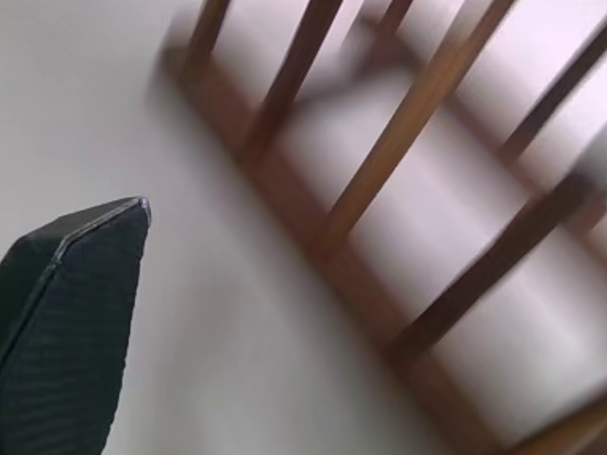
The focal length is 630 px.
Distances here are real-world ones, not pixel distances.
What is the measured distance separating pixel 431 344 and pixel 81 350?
0.118 metres

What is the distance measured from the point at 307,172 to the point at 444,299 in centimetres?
7.6

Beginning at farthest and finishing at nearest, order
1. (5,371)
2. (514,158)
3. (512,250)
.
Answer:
(514,158) > (512,250) > (5,371)

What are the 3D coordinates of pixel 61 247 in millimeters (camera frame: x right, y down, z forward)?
(-29, 2, 76)

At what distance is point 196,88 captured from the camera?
0.652ft

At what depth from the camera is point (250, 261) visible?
18.6 centimetres

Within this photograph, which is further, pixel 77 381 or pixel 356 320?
pixel 356 320

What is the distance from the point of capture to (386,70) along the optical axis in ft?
0.845

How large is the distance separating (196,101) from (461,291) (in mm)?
100

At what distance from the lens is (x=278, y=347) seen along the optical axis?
0.564ft

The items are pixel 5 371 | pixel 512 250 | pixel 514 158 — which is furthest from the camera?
pixel 514 158

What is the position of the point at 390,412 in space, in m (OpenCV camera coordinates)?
(0.023, 0.049, 0.170)

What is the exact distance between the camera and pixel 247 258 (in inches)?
7.34

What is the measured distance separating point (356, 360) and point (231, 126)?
0.080 m

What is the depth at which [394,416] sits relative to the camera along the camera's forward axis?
17.0 cm

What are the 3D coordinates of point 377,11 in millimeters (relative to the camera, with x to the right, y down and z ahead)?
(32, -92, 261)

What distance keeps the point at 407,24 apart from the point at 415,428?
19.6 centimetres

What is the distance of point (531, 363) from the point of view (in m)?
0.193

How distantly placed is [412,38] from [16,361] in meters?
0.259

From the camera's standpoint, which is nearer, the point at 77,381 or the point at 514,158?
the point at 77,381

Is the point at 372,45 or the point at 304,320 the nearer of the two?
the point at 304,320

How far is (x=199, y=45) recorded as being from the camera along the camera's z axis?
7.85 inches

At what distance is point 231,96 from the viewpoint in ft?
0.664
